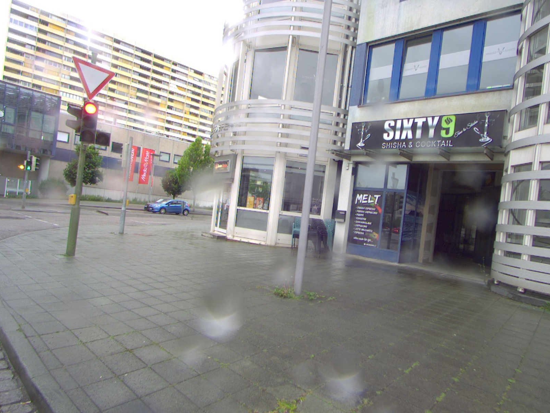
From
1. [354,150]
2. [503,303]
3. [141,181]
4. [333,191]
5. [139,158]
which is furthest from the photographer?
[139,158]

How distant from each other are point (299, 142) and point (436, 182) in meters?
5.10

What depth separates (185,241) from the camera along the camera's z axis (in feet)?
38.4

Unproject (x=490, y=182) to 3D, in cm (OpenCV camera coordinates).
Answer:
(884, -93, 1341)

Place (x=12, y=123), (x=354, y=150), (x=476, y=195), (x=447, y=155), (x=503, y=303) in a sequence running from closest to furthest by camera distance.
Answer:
1. (x=503, y=303)
2. (x=447, y=155)
3. (x=354, y=150)
4. (x=476, y=195)
5. (x=12, y=123)

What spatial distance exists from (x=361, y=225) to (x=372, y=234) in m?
0.53

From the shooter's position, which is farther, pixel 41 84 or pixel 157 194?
pixel 157 194

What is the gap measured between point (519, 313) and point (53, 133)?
49.5 m

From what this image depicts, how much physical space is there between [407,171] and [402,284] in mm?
4336

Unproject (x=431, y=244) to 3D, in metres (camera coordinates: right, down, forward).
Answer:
(5.68, 1.33, 11.95)

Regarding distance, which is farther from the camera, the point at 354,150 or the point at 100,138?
the point at 354,150

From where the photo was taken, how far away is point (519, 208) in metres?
6.66

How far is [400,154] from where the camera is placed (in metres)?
10.4

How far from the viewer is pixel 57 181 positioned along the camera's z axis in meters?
44.3

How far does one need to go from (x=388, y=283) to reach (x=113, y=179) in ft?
178

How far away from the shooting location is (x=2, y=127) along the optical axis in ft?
130

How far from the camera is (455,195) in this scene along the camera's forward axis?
57.8ft

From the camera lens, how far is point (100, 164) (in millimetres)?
47750

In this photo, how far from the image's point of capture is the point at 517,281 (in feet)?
21.3

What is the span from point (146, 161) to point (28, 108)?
14.1 meters

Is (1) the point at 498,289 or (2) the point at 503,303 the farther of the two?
(1) the point at 498,289

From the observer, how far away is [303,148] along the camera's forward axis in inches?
494

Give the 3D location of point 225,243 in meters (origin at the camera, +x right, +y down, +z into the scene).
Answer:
(-1.77, 1.29, 12.34)
